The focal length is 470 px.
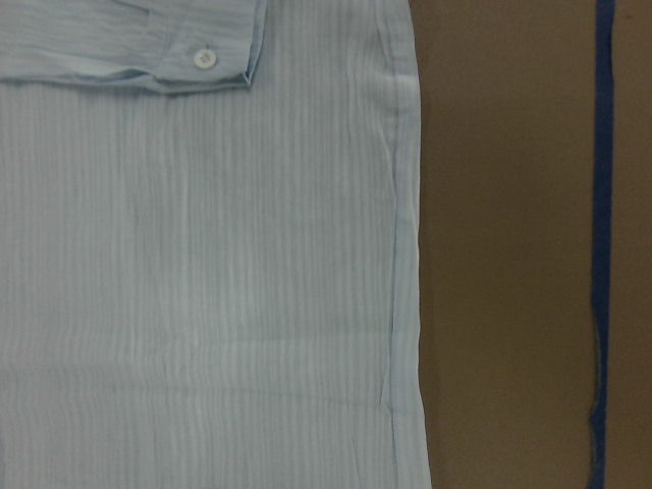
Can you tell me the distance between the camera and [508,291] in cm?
25.6

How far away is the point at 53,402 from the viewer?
10.95 inches

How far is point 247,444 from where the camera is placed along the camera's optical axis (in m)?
0.27

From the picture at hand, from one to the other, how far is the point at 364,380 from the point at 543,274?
11.3 centimetres

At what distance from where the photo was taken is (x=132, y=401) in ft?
0.90

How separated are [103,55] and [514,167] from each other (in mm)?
238

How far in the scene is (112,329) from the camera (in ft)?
0.90

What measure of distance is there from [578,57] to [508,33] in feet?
0.13

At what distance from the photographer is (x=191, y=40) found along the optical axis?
264 millimetres

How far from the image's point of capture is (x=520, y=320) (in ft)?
0.84

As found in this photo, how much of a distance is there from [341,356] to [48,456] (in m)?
0.19

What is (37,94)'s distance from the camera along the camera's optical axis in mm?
274

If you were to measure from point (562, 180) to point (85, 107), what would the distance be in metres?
0.27

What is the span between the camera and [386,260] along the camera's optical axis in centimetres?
26.0

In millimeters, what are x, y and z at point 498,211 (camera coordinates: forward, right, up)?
(255, 93, 17)

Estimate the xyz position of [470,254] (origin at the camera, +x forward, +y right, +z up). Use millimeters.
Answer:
(257, 78, -6)

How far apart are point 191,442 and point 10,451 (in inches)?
4.45

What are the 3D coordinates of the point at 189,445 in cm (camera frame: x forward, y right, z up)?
(27.2, -7.9, -11.7)
